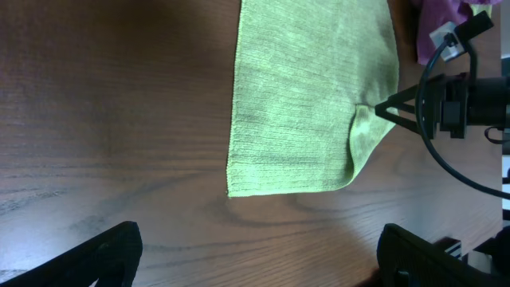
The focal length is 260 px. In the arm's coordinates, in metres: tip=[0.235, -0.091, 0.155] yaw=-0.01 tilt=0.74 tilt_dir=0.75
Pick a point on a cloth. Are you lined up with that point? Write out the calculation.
Cloth: pixel (315, 72)
Spot straight below the gripper: (153, 183)
Error right in the picture ≈ 0.201 m
Error up in the picture ≈ 0.136 m
Picture right, in the arm's axes = (cos(yaw), sin(yaw)) = (cos(-0.01), sin(-0.01)) = (1.000, -0.010)
Picture up, in the arm's axes = (-sin(yaw), cos(yaw)) = (0.010, 1.000)
Move = error right × picture right + error up × picture up = 0.201 × (1.000, -0.010) + 0.136 × (0.010, 1.000) = (0.202, 0.134) m
New position = tip + move = (0.235, -0.091) + (0.202, 0.134) = (0.437, 0.043) m
Length of the move = √(0.202² + 0.134²) = 0.242 m
Lined up (within 0.02 m)? 0.242 ≥ 0.02, so no
